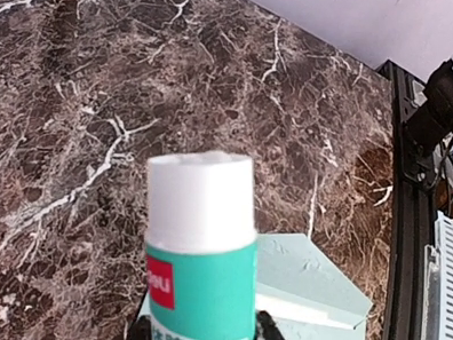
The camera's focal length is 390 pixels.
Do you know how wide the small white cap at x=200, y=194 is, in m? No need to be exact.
0.02 m
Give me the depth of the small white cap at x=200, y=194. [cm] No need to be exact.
7 cm
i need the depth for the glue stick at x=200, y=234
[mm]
68 mm
